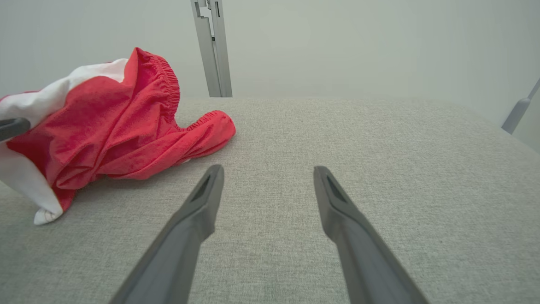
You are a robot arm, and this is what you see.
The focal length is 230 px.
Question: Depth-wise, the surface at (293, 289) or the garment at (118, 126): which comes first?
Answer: surface at (293, 289)

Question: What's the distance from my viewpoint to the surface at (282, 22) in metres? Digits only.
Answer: 0.598

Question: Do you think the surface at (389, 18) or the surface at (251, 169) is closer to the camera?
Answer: surface at (251, 169)

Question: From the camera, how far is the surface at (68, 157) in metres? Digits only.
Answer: 0.167

